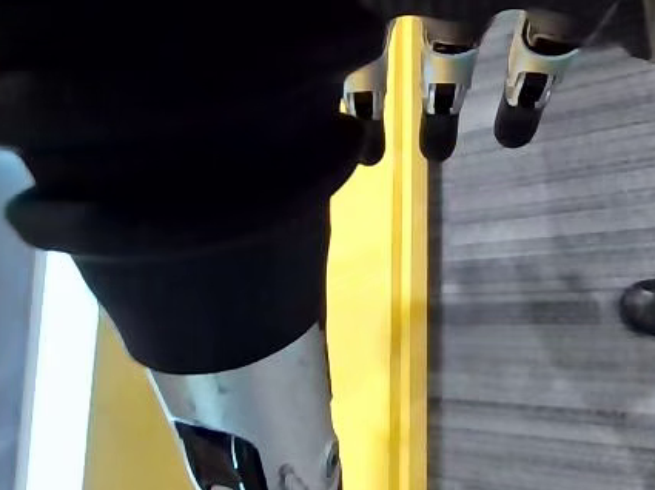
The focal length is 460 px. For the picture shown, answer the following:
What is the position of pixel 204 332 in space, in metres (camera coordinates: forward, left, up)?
(0.068, 0.017, -0.012)

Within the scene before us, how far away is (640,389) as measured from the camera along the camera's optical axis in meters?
0.50

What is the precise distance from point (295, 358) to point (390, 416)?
45.4 cm

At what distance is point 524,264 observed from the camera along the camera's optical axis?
0.60m

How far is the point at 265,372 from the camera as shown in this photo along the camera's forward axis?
0.07 meters

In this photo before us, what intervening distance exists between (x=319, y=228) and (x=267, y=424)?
0.113 ft

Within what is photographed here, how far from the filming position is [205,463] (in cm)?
8.1

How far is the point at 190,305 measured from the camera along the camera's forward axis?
0.216ft

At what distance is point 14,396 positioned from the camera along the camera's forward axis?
934mm

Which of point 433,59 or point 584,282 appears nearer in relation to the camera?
point 433,59

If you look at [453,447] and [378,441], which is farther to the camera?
[453,447]

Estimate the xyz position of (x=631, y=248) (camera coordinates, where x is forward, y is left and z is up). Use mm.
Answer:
(534, -368, -4)

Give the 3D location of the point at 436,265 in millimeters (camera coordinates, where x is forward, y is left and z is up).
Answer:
(666, -161, -30)

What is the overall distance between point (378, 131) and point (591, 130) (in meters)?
0.55

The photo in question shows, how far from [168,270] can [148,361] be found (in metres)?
0.02

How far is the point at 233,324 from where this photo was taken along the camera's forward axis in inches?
2.68

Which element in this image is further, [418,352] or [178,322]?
[418,352]

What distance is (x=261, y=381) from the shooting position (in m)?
0.07

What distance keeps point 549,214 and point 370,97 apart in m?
0.53

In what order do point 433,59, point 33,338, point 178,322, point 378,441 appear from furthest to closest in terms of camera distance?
point 33,338 > point 378,441 > point 433,59 > point 178,322

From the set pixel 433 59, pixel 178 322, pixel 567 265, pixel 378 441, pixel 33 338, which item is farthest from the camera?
pixel 33 338

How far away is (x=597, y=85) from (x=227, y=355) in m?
0.68

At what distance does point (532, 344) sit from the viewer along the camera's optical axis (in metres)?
0.58
